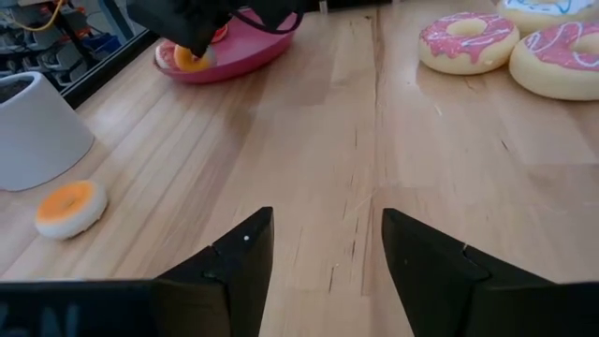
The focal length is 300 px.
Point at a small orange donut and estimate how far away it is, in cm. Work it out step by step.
Location: (185, 64)
Edge pixels: (174, 58), (215, 58)
Span in pixels = 215 - 174 = 41 px
Physical span ≈ 4.5 cm
Distance from the camera = focal length * physical span / span in pixels = 300 * 4.5 / 41 = 32.9 cm
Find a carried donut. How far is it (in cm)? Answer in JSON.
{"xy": [469, 40], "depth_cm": 25.6}
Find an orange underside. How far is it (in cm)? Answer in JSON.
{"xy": [67, 200], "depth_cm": 22.8}
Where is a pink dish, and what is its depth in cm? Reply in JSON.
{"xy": [253, 40], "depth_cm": 42.3}
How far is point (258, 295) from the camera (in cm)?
8.5
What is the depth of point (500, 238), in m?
0.161
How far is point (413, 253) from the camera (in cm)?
8.2
